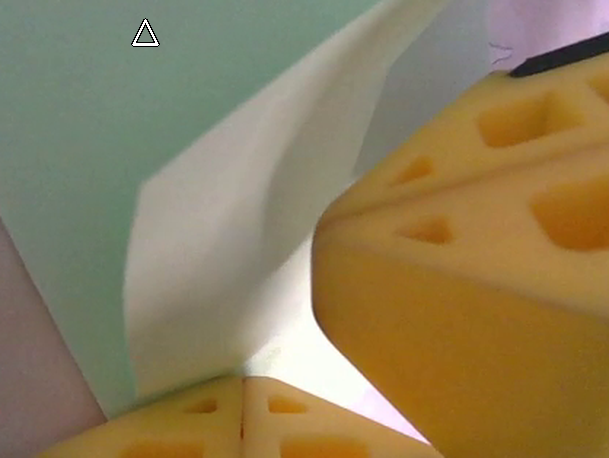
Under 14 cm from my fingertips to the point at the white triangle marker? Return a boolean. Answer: true
